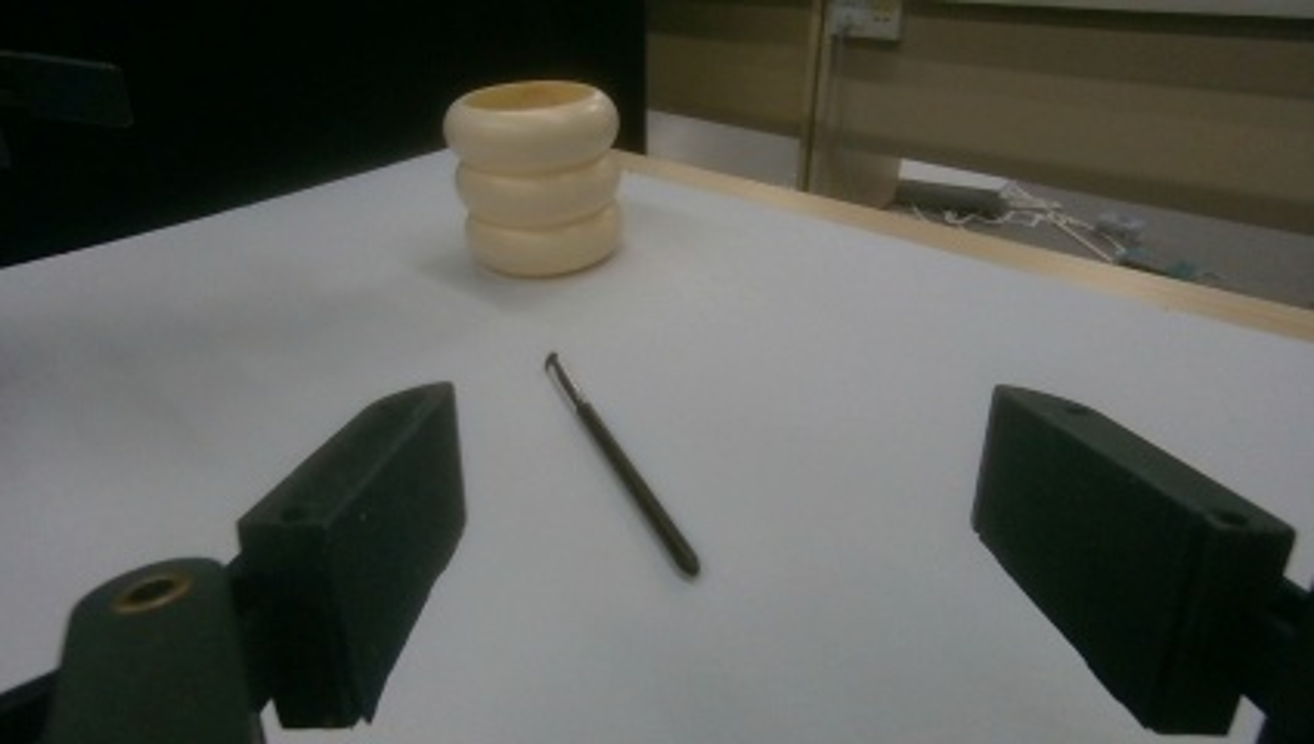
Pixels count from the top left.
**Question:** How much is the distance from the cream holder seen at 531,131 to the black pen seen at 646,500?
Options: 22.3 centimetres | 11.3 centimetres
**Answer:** 22.3 centimetres

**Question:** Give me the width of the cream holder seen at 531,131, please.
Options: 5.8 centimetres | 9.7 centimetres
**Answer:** 9.7 centimetres

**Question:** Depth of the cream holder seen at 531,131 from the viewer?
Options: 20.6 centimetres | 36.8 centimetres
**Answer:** 36.8 centimetres

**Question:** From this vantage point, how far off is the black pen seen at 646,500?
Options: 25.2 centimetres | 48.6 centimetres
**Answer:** 25.2 centimetres

